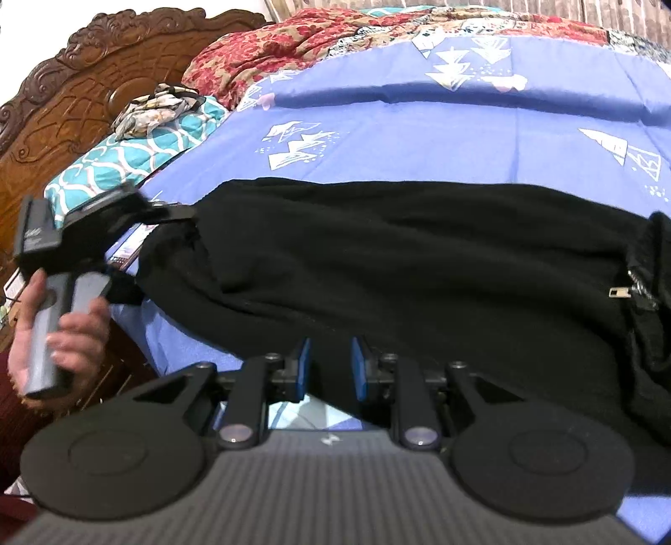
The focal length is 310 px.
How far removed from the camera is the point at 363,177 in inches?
14.36

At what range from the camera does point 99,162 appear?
24.36 inches

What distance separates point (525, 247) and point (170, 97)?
896 millimetres

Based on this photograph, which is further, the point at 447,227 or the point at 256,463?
the point at 447,227

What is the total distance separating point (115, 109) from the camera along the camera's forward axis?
823 mm

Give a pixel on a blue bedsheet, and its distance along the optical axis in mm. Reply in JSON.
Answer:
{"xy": [420, 122], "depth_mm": 452}

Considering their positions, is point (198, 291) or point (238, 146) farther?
point (238, 146)

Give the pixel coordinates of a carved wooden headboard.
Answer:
(84, 84)

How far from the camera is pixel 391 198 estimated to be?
28.0cm

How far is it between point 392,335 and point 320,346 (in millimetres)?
50

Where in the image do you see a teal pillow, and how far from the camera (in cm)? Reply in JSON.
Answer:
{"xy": [139, 155], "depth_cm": 66.6}

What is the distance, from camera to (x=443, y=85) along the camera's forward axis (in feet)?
1.56

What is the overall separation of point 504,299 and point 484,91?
452mm

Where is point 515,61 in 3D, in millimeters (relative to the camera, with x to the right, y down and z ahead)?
(352, -391, 407)

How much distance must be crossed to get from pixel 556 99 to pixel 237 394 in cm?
59.6

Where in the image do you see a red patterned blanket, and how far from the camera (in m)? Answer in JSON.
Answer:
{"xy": [273, 55], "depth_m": 0.850}

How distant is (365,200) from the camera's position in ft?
0.97

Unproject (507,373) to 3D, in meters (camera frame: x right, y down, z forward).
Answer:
(0.105, 0.060, 0.154)

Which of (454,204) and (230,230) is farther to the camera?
(230,230)

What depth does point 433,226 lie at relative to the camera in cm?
23.9

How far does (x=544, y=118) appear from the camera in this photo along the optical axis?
372 millimetres
